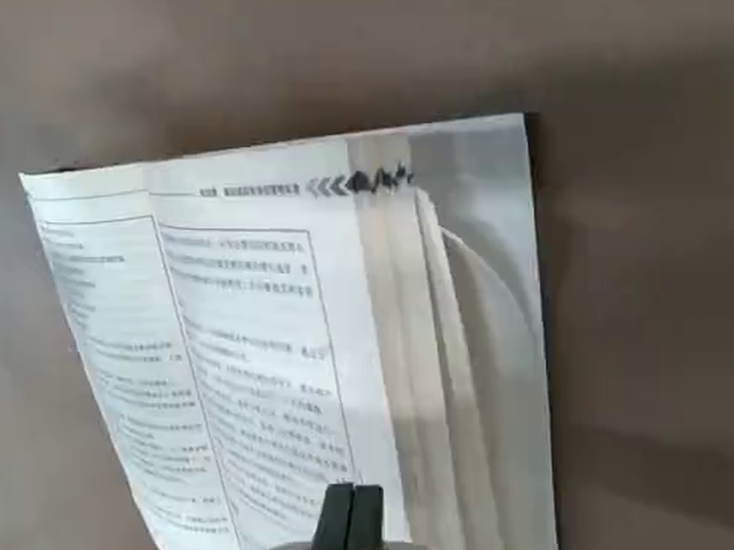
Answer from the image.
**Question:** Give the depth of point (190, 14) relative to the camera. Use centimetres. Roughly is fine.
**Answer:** Roughly 24 centimetres from the viewpoint.

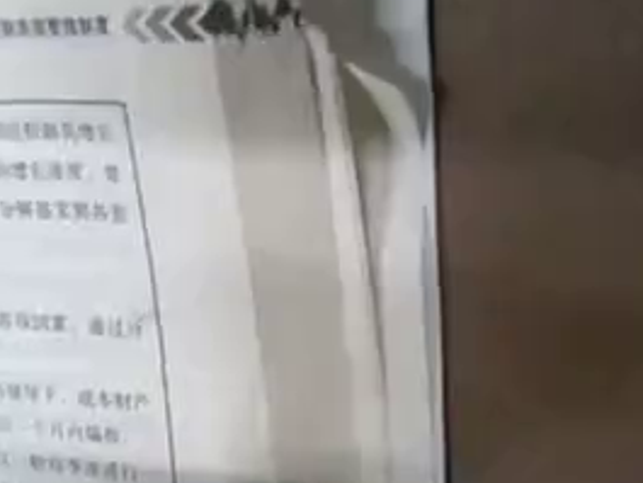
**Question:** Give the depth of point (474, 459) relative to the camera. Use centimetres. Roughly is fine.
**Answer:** Roughly 14 centimetres from the viewpoint.

